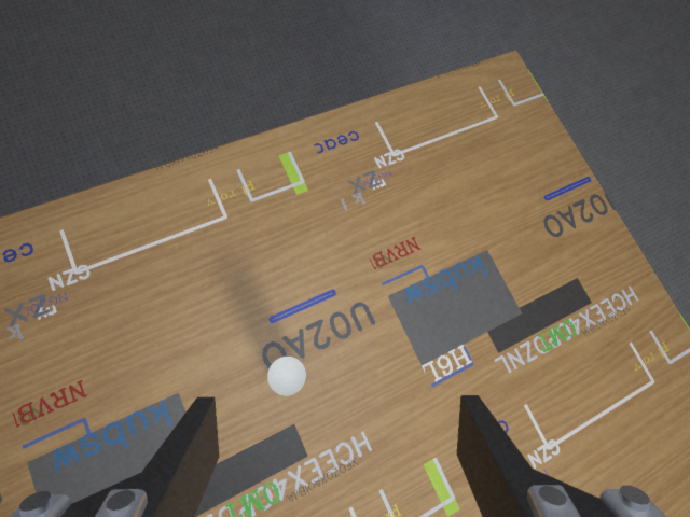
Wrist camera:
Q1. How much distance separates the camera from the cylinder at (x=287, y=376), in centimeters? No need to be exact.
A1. 34

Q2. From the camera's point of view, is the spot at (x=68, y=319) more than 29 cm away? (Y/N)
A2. Y

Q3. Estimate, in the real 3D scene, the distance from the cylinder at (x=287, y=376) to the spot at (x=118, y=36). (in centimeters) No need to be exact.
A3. 163

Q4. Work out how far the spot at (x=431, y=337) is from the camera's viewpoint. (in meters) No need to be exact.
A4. 0.44

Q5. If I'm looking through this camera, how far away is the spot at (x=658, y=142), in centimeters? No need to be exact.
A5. 170

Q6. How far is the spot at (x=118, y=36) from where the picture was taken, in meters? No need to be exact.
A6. 1.46

